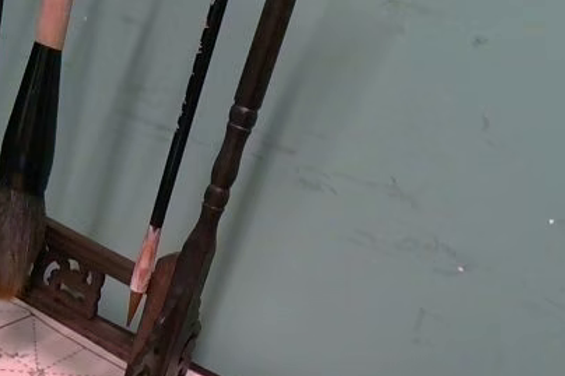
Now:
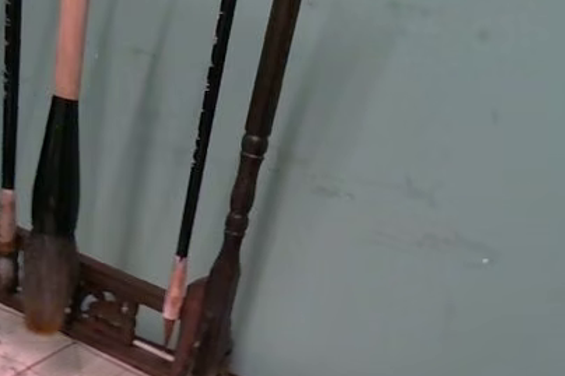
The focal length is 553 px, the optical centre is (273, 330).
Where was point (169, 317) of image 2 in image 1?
[136, 291]
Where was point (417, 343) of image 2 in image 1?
[386, 346]
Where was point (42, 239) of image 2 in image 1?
[8, 194]
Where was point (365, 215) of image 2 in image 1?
[346, 212]
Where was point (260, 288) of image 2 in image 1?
[232, 277]
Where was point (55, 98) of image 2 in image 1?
[36, 45]
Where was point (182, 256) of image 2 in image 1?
[156, 226]
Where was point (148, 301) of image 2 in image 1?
[116, 273]
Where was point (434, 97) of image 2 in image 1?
[425, 98]
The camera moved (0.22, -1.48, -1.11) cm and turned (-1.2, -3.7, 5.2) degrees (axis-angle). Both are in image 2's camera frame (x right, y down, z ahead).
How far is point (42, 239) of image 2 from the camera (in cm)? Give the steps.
Same point in image 1: (8, 194)
Lens distortion: small
Corrected for the turn = (8, 194) rotated by (1.2, 3.7, -5.2) degrees = (38, 208)
Parallax in y = 208 - 239 = -31 px
Pixels from centre = 208 - 330 = -122 px
Depth = (focal length × move down - pixels from centre × move ahead) / parallax = (553 × (-1.48) - (-122) × (-1.11)) / (-31) = (-818.44 - 135.42) / (-31) = -953.86 / (-31) = 30.8 cm
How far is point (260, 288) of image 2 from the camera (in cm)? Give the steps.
Same point in image 1: (232, 277)
Lens distortion: small
Corrected for the turn = (232, 277) rotated by (1.2, 3.7, -5.2) degrees = (263, 268)
Parallax in y = 268 - 288 = -20 px
Pixels from centre = 268 - 330 = -62 px
Depth = (focal length × move down - pixels from centre × move ahead) / parallax = (553 × (-1.48) - (-62) × (-1.11)) / (-20) = (-818.44 - 68.82) / (-20) = -887.26 / (-20) = 44.4 cm
